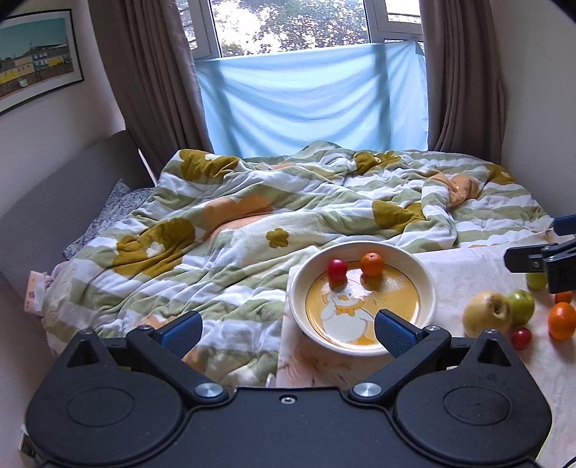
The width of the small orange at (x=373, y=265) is 3.5cm.
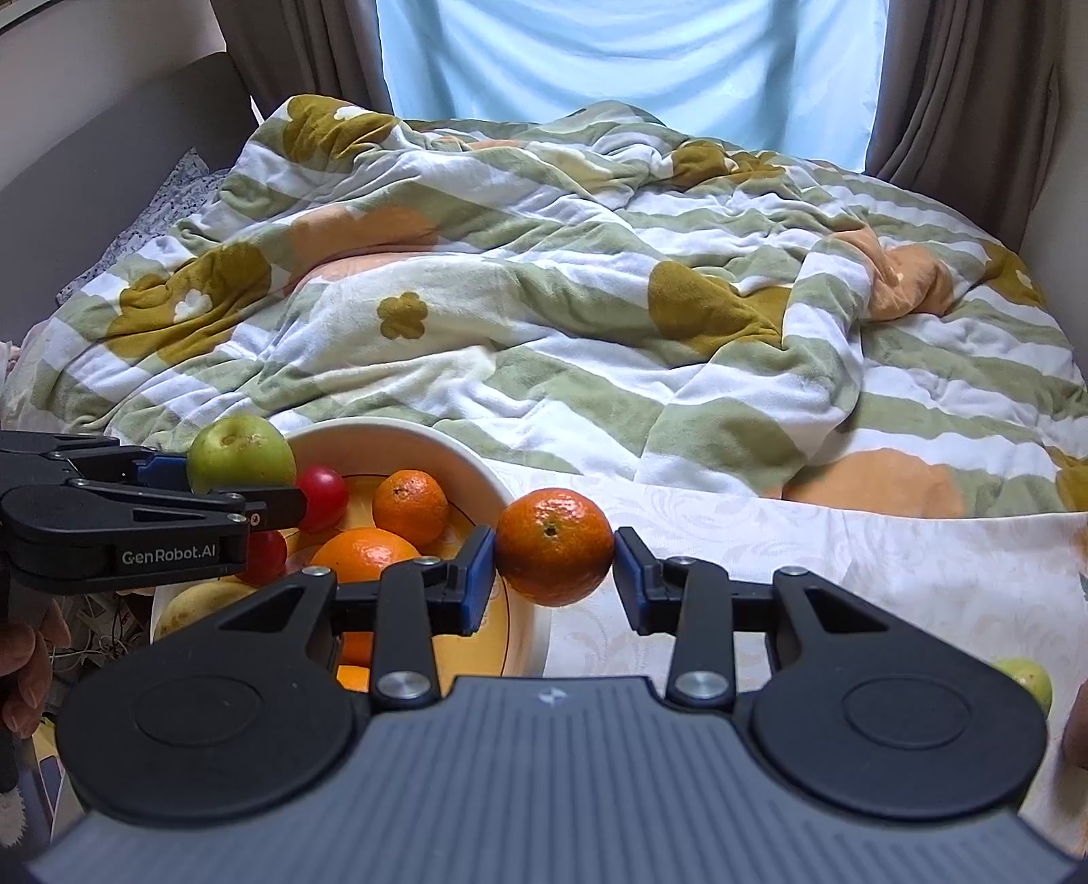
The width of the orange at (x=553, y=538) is 3.0cm.
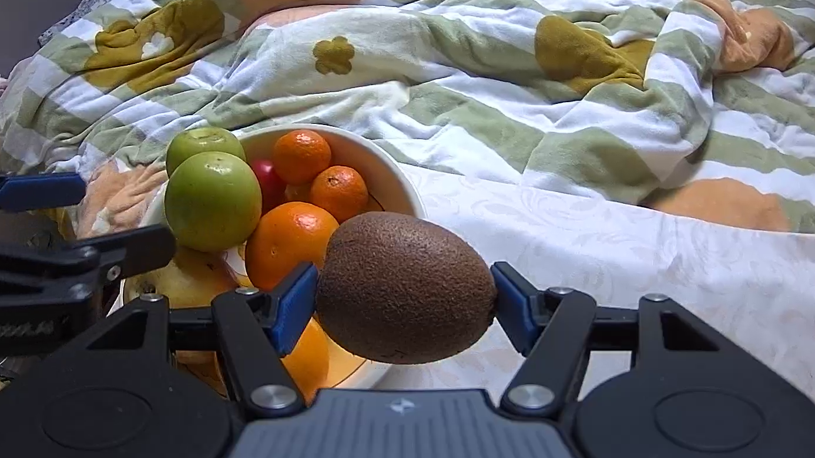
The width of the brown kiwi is 5.1cm.
